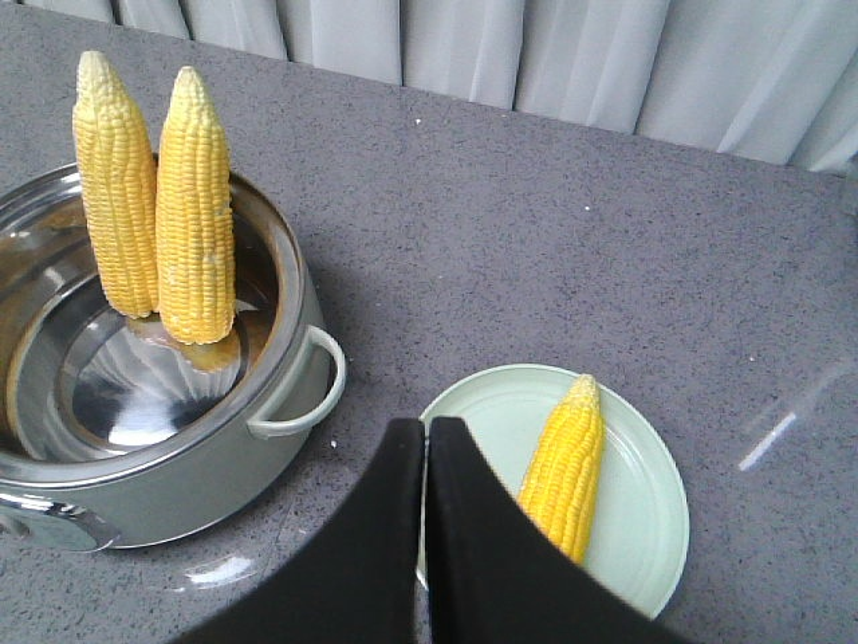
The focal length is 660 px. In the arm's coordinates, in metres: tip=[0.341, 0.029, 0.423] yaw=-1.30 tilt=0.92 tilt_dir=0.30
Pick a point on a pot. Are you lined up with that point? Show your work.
Pot: at (138, 436)
Going straight down, the gripper lands at: (429, 638)
Offset right in the image ≈ -0.199 m
Offset up in the image ≈ 0.121 m
Image right, in the arm's axes = (cos(yaw), sin(yaw)) = (cos(-1.30), sin(-1.30)) = (0.267, -0.964)
Image up, in the arm's axes = (-sin(yaw), cos(yaw)) = (0.964, 0.267)
Move = offset right · image right + offset up · image up = -0.199 · (0.267, -0.964) + 0.121 · (0.964, 0.267) = (0.064, 0.224) m
New position = tip + move = (0.341, 0.029) + (0.064, 0.224) = (0.405, 0.253) m
Length of the move = √(0.064² + 0.224²) = 0.233 m
Lined up (within 0.02 m)? 0.233 ≥ 0.02, so no
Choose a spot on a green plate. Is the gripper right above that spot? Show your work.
Green plate: at (638, 542)
Going straight down, the gripper lands at: (429, 638)
Offset right in the image ≈ 0.136 m
Offset up in the image ≈ 0.056 m
Image right, in the arm's axes = (cos(yaw), sin(yaw)) = (cos(-1.30), sin(-1.30)) = (0.267, -0.964)
Image up, in the arm's axes = (-sin(yaw), cos(yaw)) = (0.964, 0.267)
Move = offset right · image right + offset up · image up = 0.136 · (0.267, -0.964) + 0.056 · (0.964, 0.267) = (0.090, -0.116) m
New position = tip + move = (0.341, 0.029) + (0.090, -0.116) = (0.431, -0.087) m
Length of the move = √(0.090² + (-0.116)²) = 0.147 m
Lined up (within 0.02 m)? 0.147 ≥ 0.02, so no
